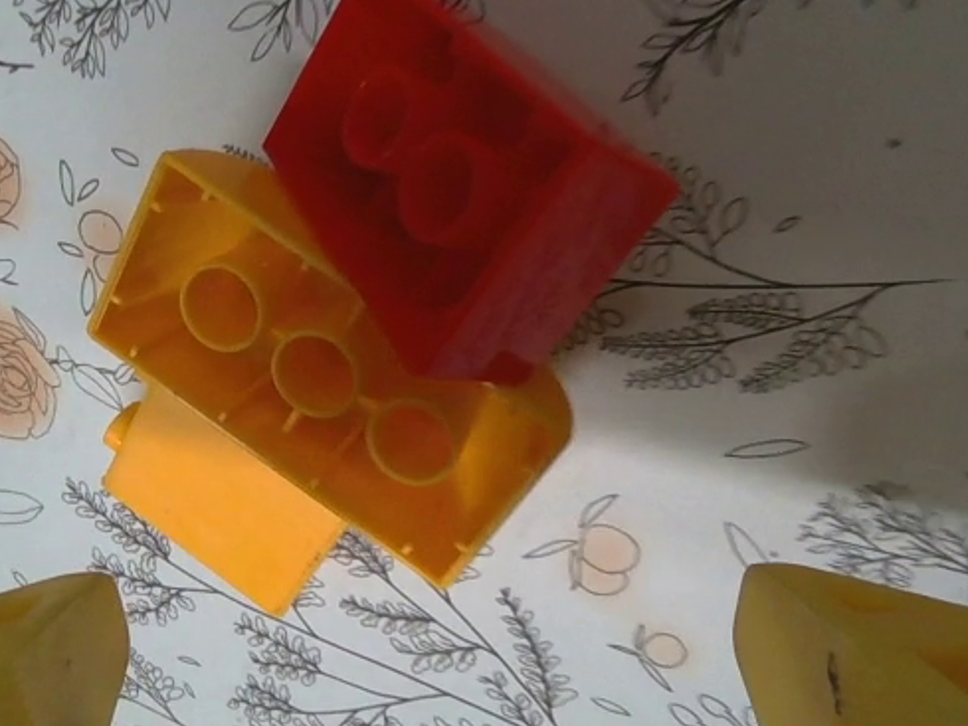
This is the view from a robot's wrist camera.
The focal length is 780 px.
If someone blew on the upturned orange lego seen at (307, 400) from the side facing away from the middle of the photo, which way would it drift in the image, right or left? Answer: right
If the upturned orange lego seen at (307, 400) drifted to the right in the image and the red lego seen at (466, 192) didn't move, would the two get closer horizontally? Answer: yes
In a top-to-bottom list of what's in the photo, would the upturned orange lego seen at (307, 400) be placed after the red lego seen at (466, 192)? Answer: yes
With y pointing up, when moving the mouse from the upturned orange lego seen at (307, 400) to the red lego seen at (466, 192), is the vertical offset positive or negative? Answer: positive
